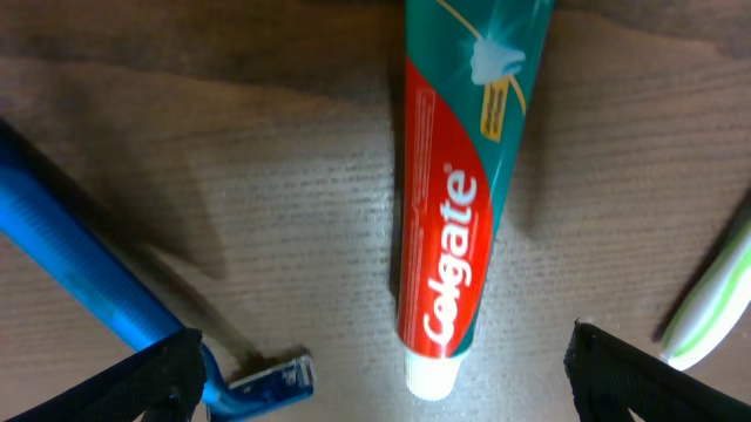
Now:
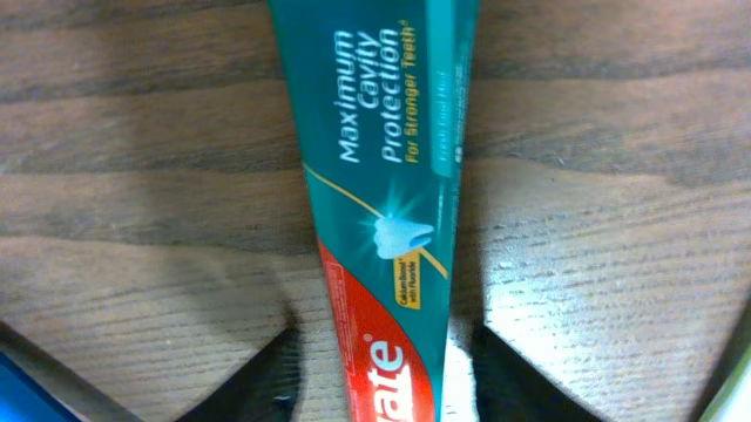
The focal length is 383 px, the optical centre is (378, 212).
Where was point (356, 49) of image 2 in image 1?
out of view
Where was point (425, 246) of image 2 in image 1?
[515, 74]
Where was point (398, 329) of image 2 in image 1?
[476, 161]
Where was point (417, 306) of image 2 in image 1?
[497, 138]
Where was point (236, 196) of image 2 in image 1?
[316, 31]
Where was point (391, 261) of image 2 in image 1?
[482, 88]
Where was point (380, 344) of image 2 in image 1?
[458, 175]
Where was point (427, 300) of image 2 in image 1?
[506, 133]
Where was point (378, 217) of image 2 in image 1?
[477, 39]
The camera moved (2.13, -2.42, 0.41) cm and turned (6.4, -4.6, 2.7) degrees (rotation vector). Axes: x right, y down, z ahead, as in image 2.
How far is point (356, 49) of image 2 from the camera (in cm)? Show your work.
In image 1: out of view, so can't triangulate
Depth ≈ 5.5 cm
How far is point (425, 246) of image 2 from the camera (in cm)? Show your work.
In image 1: (515, 74)
Lens distortion: small
With the camera's turn undone = (515, 74) rotated by (-6.4, 4.6, -2.7) degrees = (540, 110)
Parallax in y = 110 − 246 = -136 px
Pixels from centre = 110 − 212 = -102 px
Depth = (focal length × move down − pixels from centre × move ahead) / parallax = (383 × (-2.42) − (-102) × 0.41) / (-136) = (-926.86 − (-41.82)) / (-136) = -885.04 / (-136) = 6.5 cm
